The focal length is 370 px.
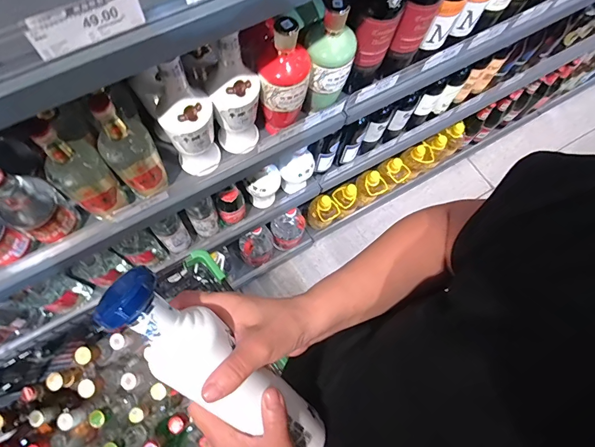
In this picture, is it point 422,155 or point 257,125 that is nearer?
point 257,125

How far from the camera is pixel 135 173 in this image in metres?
0.575

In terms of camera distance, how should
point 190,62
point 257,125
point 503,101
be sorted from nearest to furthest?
point 190,62, point 257,125, point 503,101

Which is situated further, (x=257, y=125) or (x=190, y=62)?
(x=257, y=125)

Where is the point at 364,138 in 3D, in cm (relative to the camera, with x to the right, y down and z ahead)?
(17.7, -22.9, 102.4)

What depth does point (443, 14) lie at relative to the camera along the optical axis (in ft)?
2.257

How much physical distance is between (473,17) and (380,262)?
62.7 cm

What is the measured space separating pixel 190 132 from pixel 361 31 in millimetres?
332

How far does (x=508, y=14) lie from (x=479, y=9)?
0.121 m

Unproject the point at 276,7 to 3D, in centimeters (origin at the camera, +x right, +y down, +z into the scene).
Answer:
(-2.5, -24.4, 42.1)

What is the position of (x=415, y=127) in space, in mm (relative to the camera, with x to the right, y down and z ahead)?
(342, -283, 1124)

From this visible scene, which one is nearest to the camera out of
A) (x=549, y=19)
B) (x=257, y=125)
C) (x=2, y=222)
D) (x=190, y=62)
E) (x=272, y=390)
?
(x=272, y=390)

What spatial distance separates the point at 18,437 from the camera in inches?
30.59

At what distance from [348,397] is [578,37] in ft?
4.728

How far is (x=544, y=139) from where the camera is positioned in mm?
1788

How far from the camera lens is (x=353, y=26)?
24.51 inches

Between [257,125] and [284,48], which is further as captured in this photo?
[257,125]

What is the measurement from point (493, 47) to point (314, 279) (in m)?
0.955

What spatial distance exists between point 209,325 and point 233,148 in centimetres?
46.9

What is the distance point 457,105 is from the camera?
1162 millimetres

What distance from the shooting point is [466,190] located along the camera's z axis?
5.546 ft

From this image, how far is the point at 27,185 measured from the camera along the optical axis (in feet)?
1.701

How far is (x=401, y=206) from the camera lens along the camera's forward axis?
1.637 m
